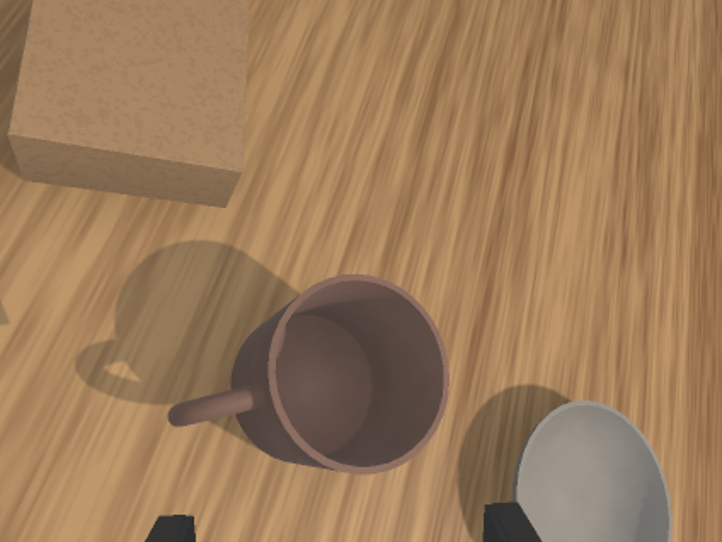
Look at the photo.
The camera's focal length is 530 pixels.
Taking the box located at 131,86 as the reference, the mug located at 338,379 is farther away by 5 cm.
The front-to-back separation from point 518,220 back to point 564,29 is 9 cm.
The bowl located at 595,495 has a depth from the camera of 36 cm.
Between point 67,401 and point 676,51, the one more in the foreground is point 67,401.
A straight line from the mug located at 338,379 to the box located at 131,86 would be 19 cm long.
